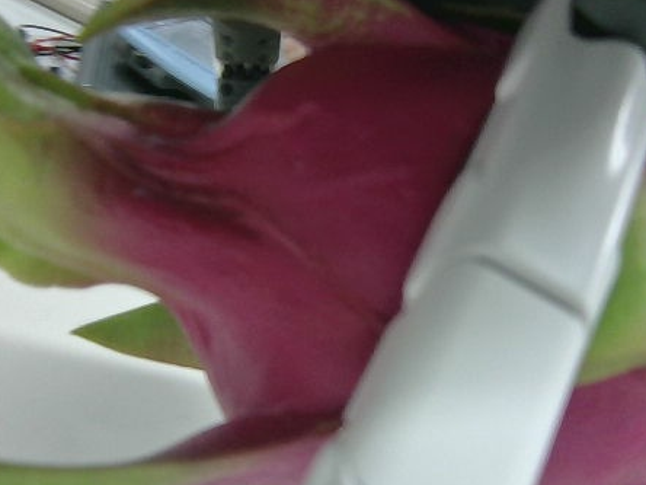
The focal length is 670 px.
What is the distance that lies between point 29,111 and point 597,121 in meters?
0.08

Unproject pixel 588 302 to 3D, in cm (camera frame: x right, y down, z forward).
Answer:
(2.8, 0.6, 7.0)

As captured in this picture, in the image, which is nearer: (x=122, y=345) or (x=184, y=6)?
(x=184, y=6)

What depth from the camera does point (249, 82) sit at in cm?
14.3

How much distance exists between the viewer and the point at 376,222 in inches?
3.63

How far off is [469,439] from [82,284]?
8.2cm

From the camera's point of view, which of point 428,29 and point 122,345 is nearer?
point 428,29

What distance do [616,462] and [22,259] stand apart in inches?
4.18

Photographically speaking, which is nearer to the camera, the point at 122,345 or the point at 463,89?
the point at 463,89

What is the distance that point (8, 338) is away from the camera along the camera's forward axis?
0.930 feet

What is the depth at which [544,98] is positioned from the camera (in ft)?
0.25

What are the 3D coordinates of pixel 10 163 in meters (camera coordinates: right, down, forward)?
(-0.047, -0.012, 0.103)

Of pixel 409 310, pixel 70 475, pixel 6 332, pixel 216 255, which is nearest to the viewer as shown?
pixel 409 310

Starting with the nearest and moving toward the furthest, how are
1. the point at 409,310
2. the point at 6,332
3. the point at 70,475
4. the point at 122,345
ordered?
1. the point at 409,310
2. the point at 70,475
3. the point at 122,345
4. the point at 6,332

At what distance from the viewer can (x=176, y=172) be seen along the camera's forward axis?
103 mm

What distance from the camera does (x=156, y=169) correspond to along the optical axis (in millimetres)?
104

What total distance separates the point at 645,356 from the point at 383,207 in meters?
0.04

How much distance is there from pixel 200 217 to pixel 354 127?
0.03m

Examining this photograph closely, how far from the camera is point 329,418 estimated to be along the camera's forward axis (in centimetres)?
10.5

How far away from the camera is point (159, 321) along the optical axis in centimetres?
15.5

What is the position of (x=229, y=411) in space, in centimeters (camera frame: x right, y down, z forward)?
(-1.6, 2.9, 11.8)

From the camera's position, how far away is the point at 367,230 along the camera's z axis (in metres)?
0.09
